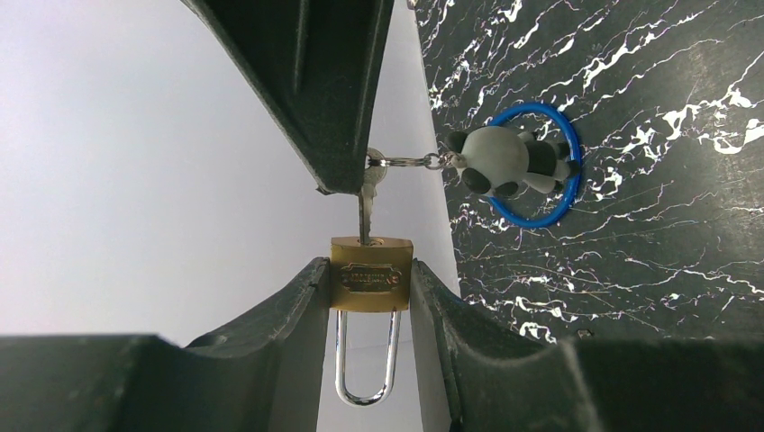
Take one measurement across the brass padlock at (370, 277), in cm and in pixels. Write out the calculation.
Actual size ≈ 2.6 cm
Edges: (370, 312), (371, 239)
Size in pixels = √((371 - 370)² + (312 - 239)²) = 73 px
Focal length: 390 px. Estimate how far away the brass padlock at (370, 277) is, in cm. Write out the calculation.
Distance = focal length · actual size / size in pixels = 390 · 2.6 / 73 = 13.9 cm
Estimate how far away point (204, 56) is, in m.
0.73
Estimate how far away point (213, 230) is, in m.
0.68
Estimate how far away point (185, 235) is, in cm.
66.3
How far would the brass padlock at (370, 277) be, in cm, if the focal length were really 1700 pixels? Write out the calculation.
Distance = focal length · actual size / size in pixels = 1700 · 2.6 / 73 = 60.5 cm
